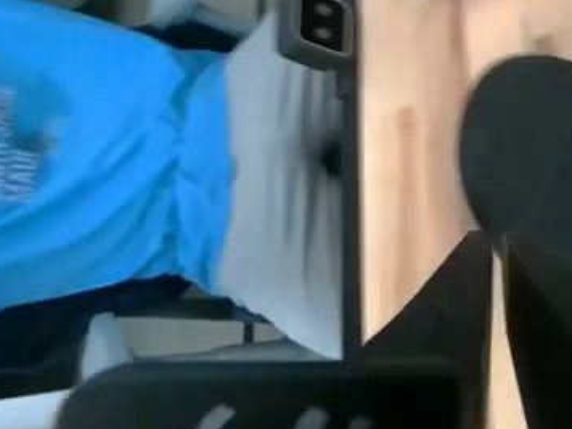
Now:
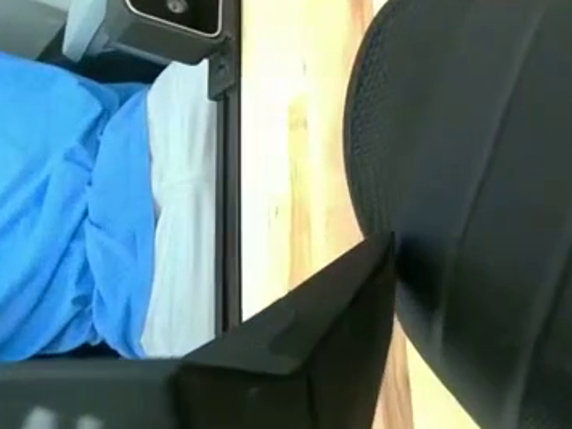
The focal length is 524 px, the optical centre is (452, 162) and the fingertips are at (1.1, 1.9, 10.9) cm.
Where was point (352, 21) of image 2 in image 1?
[451, 59]
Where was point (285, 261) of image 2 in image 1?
[397, 227]
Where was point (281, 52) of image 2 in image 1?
[394, 71]
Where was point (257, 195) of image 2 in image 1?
[375, 173]
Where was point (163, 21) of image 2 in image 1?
[319, 47]
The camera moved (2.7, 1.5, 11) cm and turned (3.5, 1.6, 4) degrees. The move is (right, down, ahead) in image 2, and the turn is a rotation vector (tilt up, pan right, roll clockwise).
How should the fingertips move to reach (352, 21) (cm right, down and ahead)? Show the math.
Match in image 1: (451, 59)
Lens distortion: small
Without the rotation = (451, 59) rotated by (-3.5, -1.6, -4) degrees = (430, 93)
Disparity in x = 430 - 352 = 78 px
Pixels from centre = 430 - 452 = -22 px
Depth = (focal length · move right - pixels from centre · move ahead) / disparity = (524 · 2.7 - (-22) · 11) / 78 = (1414.8 - (-242)) / 78 = 1656.8 / 78 = 21.2 cm
Right of the camera = (x - centre x) · depth / focal length = (352 - 452) · 21.2 / 524 = -4.0 cm
Down from the camera = (y - centre y) · depth / focal length = (21 - 162) · 21.2 / 524 = -5.7 cm
Offset = (right, down, depth) - fingertips = (-4.0, -5.7, 21.2) - (1.1, 1.9, 10.9) = (-5.1, -7.6, 10.3) cm
Would the fingertips close on that exact spot? no
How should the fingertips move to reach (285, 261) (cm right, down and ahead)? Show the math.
Match in image 1: (397, 227)
Lens distortion: small
Without the rotation = (397, 227) rotated by (-3.5, -1.6, -4) degrees = (387, 264)
Disparity in x = 387 - 285 = 102 px
Pixels from centre = 387 - 452 = -65 px
Depth = (focal length · move right - pixels from centre · move ahead) / disparity = (524 · 2.7 - (-65) · 11) / 102 = (1414.8 - (-715)) / 102 = 2129.8 / 102 = 20.9 cm
Right of the camera = (x - centre x) · depth / focal length = (285 - 452) · 20.9 / 524 = -6.7 cm
Down from the camera = (y - centre y) · depth / focal length = (261 - 162) · 20.9 / 524 = 3.9 cm
Offset = (right, down, depth) - fingertips = (-6.7, 3.9, 20.9) - (1.1, 1.9, 10.9) = (-7.8, 2.0, 10.0) cm
Would the fingertips close on that exact spot? no
